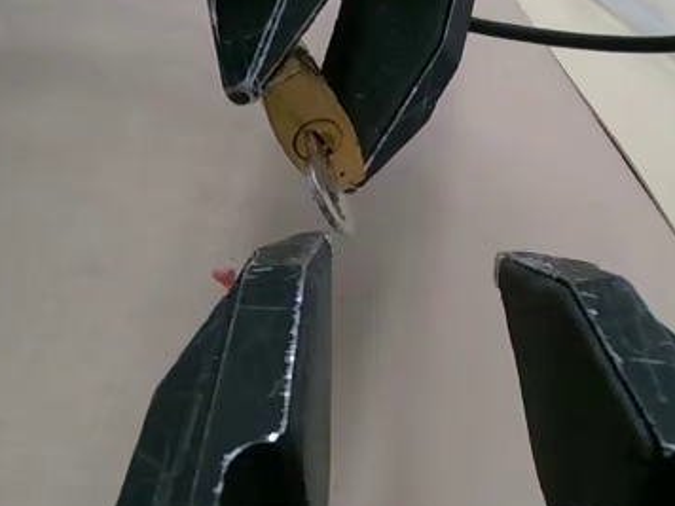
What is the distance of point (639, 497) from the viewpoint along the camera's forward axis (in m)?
0.064

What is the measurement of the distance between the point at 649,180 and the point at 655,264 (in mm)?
56

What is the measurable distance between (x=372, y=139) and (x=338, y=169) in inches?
0.55

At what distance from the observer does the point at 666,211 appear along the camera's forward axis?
353 mm

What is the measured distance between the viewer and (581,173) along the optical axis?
0.349 meters

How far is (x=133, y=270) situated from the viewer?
0.777 ft

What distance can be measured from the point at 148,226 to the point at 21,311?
0.161 feet

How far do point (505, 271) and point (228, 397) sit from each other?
6.0cm

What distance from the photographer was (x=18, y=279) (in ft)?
0.730

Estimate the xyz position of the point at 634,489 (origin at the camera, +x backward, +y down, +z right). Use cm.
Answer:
(-6.4, 2.0, 2.6)

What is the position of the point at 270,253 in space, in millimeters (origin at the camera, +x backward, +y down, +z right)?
(-101, 0, -9)

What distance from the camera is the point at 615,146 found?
37.3cm

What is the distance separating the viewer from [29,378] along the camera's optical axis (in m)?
0.207

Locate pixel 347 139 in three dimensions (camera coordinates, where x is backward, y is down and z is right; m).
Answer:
(-0.121, -0.018, 0.002)

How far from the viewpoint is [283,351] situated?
0.069 m

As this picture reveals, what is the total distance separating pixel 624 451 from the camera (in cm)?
6.5
